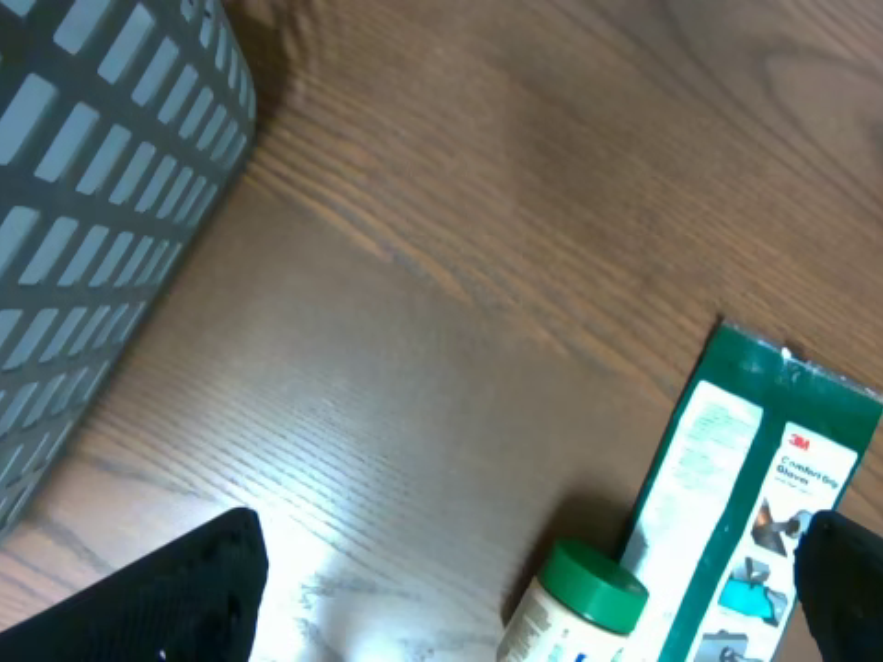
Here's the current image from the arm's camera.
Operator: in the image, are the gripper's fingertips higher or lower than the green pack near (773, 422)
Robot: In the image, the gripper's fingertips appear lower than the green pack near (773, 422).
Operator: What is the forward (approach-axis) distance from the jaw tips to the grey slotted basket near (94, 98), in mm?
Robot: Measured along the approach axis, the fingertips are short of the grey slotted basket near (94, 98) by 129 millimeters.
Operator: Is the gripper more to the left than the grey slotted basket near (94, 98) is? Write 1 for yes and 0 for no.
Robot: 0
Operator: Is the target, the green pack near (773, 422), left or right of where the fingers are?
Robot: The green pack near (773, 422) lies to the gripper's right.
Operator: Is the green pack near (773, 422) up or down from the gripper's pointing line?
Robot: In the tool frame, the vertical direction toward the green pack near (773, 422) is down.
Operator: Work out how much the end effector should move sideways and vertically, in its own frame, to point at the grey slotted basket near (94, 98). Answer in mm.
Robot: In the gripper frame, pointing the fingers straight at the grey slotted basket near (94, 98) calls for a shift of 136 millimeters to the left and 56 millimeters up.
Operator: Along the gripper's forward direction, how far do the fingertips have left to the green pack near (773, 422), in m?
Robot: The approach depth from the fingertips to the green pack near (773, 422) is about 0.271 meters.
